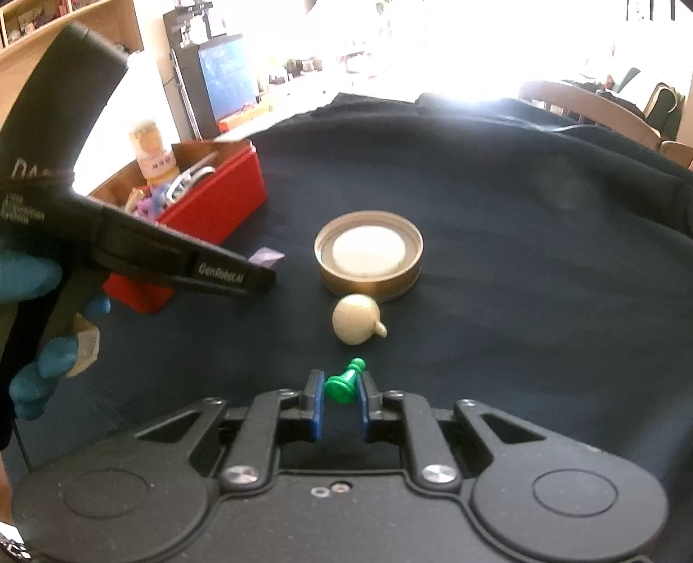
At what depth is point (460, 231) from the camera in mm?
274

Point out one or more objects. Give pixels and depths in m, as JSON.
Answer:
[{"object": "small green plastic pawn", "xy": [343, 383], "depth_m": 0.132}, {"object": "round brass-coloured jar lid", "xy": [369, 259], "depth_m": 0.234}]

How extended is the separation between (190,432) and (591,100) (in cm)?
108.0

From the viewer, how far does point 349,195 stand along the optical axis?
32.8 cm

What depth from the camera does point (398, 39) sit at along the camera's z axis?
365.3cm

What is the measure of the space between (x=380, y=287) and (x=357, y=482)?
0.544 feet

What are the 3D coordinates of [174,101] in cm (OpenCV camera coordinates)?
(-117.2, -126.1, 185.4)

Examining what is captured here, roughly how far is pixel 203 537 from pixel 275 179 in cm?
37.0

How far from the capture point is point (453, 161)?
0.339 m

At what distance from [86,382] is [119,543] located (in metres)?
0.242

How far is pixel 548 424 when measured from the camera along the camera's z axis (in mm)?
153

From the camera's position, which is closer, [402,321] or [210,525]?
[210,525]

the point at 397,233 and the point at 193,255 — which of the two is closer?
the point at 193,255

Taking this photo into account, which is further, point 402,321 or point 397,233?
point 397,233

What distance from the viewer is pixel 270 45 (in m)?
2.469

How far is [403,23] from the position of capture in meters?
3.468

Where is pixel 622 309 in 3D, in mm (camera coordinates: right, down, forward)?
(220, 18, 199)

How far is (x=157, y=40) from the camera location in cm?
160.2
